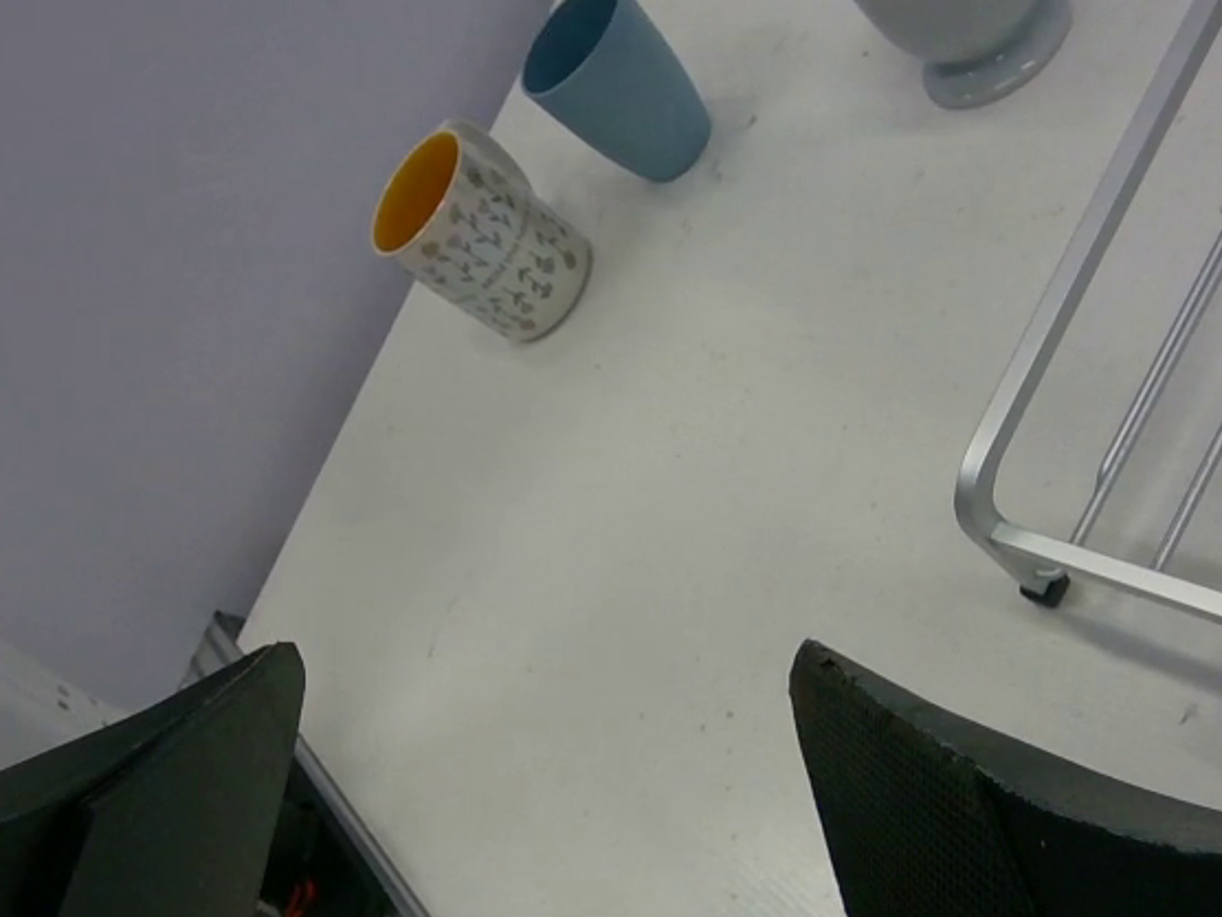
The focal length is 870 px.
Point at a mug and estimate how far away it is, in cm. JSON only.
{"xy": [460, 221], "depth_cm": 50.1}
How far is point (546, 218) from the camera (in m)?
0.547
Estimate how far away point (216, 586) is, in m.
0.787
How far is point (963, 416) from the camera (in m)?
0.358
